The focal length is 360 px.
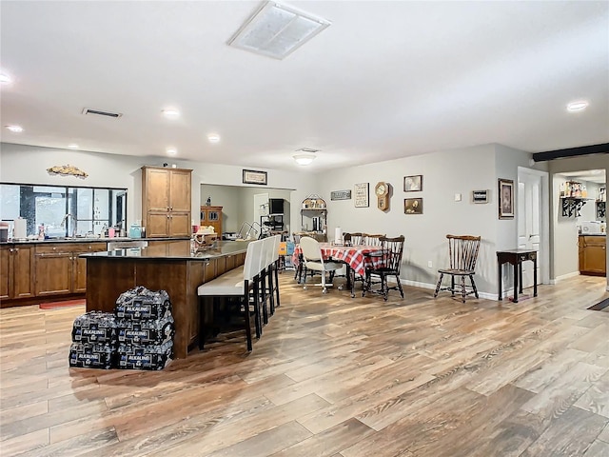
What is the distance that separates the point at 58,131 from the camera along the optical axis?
470 cm

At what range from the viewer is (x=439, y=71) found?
2.87 metres

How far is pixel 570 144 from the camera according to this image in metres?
5.54

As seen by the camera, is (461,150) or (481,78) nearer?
(481,78)

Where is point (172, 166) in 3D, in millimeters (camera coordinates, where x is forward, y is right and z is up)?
(6473, -2338, 1106)

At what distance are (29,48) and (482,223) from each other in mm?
5691

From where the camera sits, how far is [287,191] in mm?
9914

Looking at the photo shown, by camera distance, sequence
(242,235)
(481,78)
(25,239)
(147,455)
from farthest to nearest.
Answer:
(242,235), (25,239), (481,78), (147,455)

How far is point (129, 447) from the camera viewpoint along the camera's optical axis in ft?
6.11

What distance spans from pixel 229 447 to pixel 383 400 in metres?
1.02

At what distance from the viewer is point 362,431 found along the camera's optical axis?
201 cm

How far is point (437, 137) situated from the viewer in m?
5.09

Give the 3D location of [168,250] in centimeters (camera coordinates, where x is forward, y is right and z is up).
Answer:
(368, -137, -23)

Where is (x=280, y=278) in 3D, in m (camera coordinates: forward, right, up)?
(7.41, -0.49, -1.01)

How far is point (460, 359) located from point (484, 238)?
3.08 m

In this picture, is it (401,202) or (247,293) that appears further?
(401,202)

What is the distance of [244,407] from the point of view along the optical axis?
7.45ft

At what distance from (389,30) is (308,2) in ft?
1.92

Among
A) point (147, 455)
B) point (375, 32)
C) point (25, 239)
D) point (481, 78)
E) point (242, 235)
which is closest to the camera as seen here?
point (147, 455)

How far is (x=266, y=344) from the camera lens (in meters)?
3.43

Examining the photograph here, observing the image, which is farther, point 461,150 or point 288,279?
point 288,279

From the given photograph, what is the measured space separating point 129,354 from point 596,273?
29.6ft

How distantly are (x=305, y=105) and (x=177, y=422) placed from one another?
9.58ft
